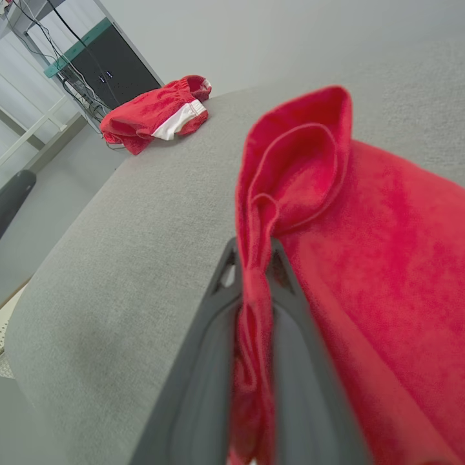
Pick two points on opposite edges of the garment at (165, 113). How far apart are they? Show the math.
Physical size: about 19.7 cm
Edges: (105, 138), (208, 96)
Size in pixels = sqrt((208 - 105)^2 + (138 - 96)^2) = 111 px
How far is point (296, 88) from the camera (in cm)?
38.3
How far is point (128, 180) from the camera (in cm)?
47.5
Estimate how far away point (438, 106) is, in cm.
23.5
